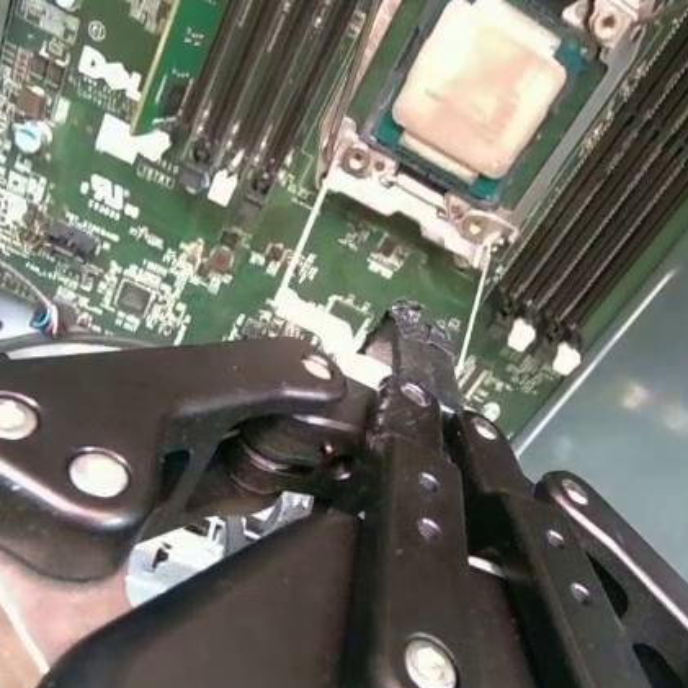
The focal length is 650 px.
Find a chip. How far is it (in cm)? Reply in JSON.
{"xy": [487, 77], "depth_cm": 19.4}
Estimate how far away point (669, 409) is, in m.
0.20
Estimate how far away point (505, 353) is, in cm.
25.4
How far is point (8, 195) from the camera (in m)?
0.22
